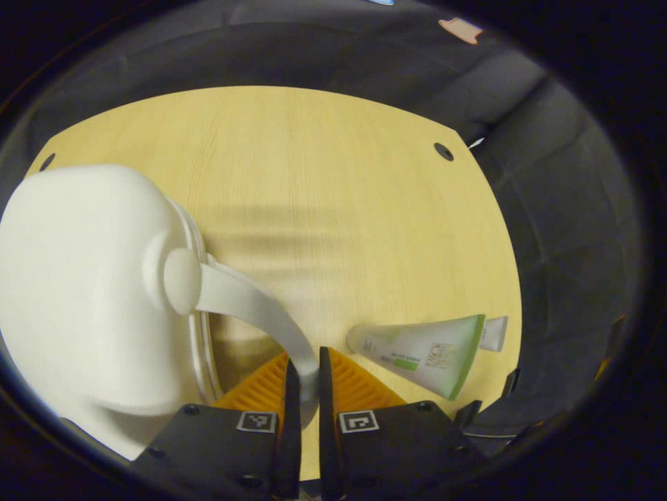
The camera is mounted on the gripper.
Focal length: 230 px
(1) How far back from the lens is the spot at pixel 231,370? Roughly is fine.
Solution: 17 cm.
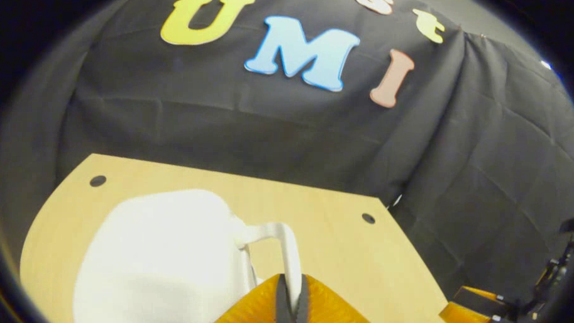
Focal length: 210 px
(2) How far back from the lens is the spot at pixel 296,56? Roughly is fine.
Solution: 71 cm.
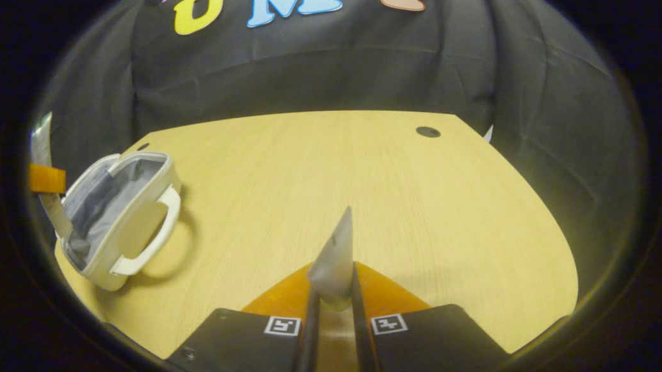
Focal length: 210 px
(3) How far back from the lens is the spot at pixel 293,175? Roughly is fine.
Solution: 30 cm.
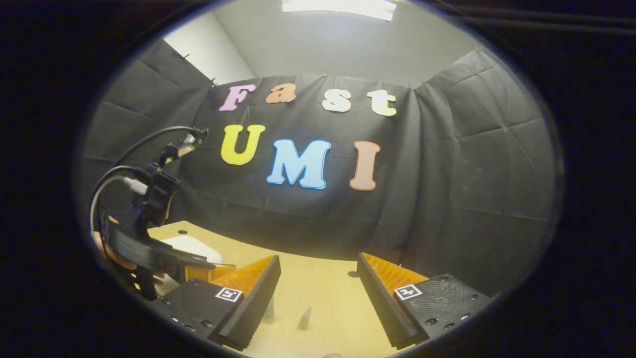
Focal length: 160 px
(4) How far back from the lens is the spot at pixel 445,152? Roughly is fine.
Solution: 62 cm.
